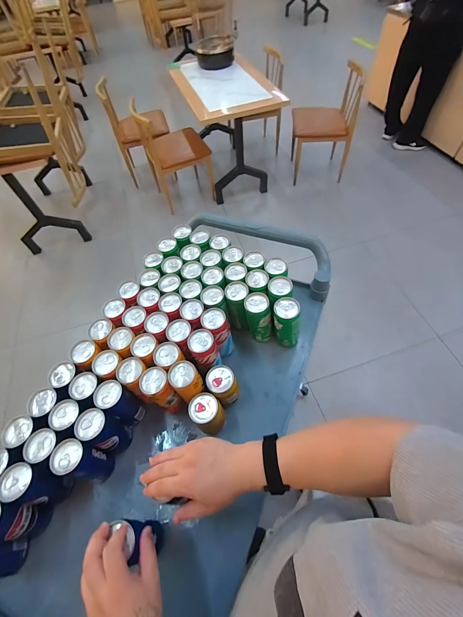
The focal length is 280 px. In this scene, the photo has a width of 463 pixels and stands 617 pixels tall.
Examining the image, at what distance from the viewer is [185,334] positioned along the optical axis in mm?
626

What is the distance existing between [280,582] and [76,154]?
101.96 inches

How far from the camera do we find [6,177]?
5.826ft

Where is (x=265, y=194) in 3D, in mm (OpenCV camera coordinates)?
(301, -1012, 2466)

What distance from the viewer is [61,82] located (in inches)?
74.40

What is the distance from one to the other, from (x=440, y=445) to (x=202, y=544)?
451 millimetres

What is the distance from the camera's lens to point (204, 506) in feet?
1.352

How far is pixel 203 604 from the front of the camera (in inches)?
18.91

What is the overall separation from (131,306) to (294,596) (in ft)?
1.838

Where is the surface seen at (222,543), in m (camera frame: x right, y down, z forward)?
(-0.016, 0.416, 0.523)

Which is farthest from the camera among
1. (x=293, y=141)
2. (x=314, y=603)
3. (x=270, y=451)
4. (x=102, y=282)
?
(x=293, y=141)

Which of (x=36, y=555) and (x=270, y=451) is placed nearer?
(x=270, y=451)

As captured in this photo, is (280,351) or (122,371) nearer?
(122,371)

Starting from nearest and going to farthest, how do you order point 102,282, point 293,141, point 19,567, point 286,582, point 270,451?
point 286,582 < point 270,451 < point 19,567 < point 102,282 < point 293,141

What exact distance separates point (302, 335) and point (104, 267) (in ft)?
6.234

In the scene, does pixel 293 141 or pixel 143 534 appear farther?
pixel 293 141

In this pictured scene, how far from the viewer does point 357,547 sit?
275mm

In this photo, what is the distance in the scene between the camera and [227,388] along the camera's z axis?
58.6cm

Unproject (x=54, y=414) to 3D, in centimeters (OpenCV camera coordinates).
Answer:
(-33.0, 19.6, 53.7)

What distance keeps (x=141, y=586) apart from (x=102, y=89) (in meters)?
2.879

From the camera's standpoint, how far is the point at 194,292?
0.671 meters

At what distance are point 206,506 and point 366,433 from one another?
0.242 meters

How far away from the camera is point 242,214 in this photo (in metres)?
2.552
